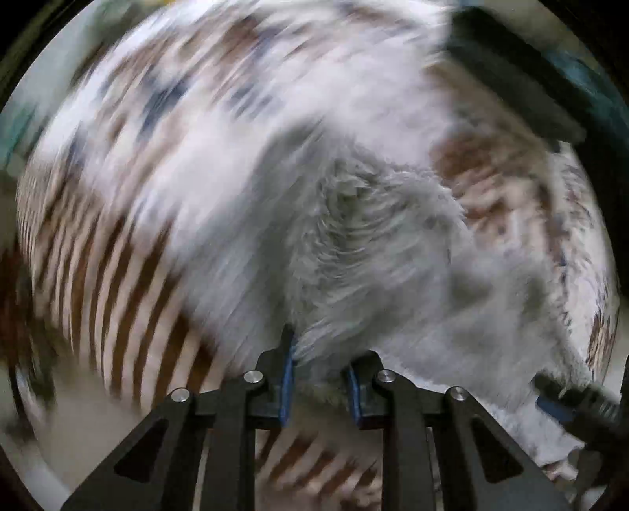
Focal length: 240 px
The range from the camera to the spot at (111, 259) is 17.2 cm.
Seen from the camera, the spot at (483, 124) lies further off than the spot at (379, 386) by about 17.2 cm.
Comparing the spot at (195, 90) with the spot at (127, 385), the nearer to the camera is the spot at (127, 385).
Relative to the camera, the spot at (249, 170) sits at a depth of 19.6 cm.
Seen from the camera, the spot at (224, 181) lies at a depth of 19.2 cm.
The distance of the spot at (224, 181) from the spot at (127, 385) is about 23.0 cm.
